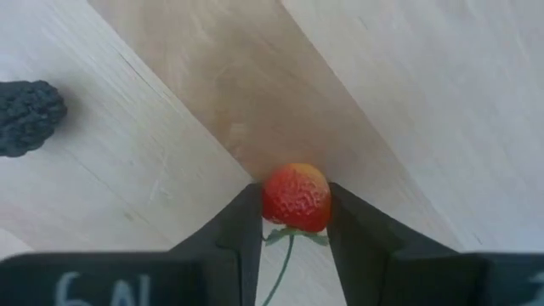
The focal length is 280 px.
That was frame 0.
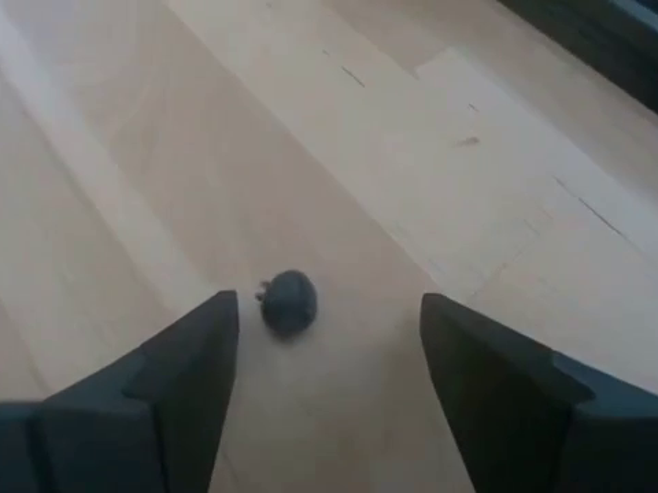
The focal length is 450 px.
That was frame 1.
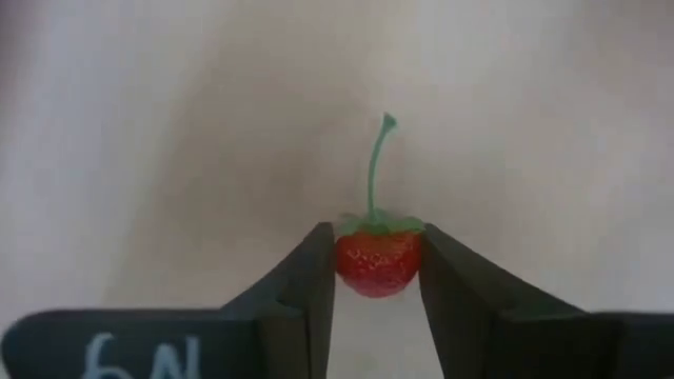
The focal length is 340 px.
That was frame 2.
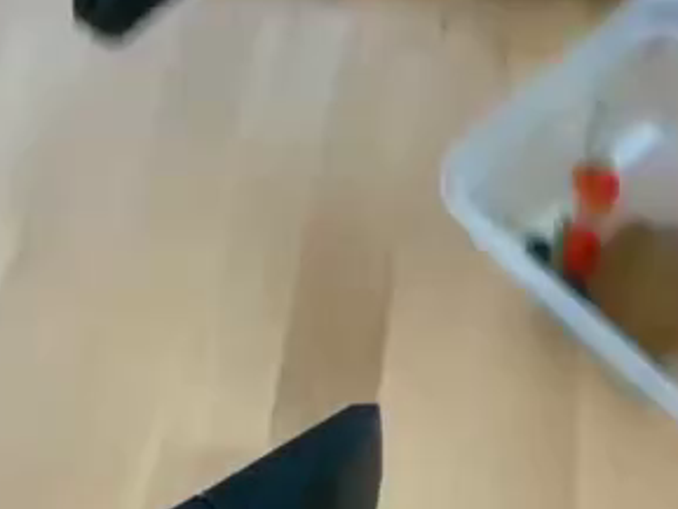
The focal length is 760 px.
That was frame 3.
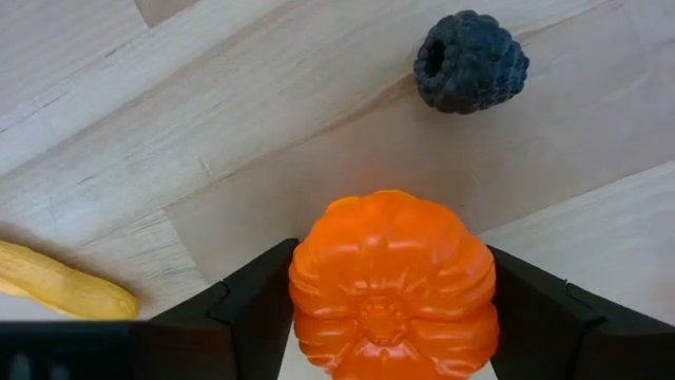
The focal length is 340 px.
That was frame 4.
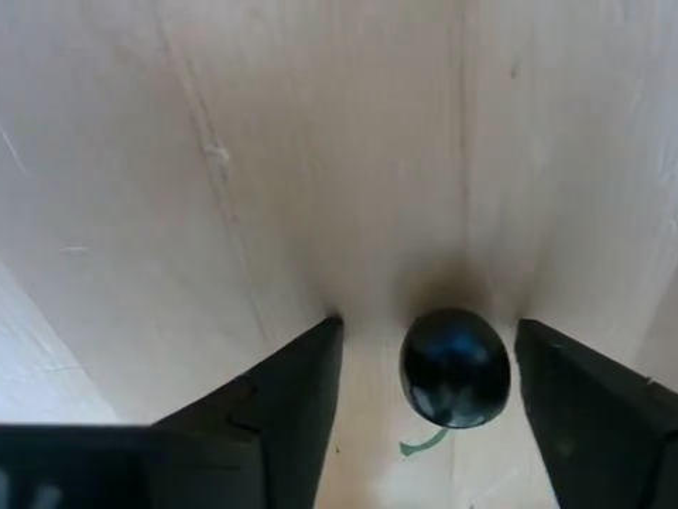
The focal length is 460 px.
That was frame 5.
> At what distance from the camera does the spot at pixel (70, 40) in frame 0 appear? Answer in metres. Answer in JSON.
{"value_m": 0.091}
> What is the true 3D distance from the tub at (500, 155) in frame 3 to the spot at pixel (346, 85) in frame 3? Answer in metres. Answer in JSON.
{"value_m": 0.137}
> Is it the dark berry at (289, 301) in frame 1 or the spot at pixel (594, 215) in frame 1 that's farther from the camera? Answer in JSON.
{"value": "spot at pixel (594, 215) in frame 1"}
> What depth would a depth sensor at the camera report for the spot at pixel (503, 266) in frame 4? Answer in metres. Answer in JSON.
{"value_m": 0.081}
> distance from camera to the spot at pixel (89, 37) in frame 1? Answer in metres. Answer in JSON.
{"value_m": 0.150}
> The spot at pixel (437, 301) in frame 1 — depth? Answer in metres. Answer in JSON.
{"value_m": 0.104}
